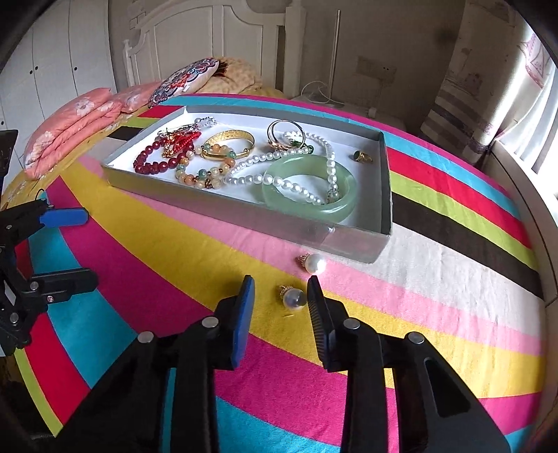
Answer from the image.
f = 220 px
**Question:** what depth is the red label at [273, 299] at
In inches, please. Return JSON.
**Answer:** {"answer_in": null}

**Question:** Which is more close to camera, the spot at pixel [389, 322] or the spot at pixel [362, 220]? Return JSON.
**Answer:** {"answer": "spot at pixel [389, 322]"}

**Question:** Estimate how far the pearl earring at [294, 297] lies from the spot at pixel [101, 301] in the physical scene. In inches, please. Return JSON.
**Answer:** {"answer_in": 5.6}

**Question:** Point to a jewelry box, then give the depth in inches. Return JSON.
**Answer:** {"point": [349, 240], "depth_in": 5.1}

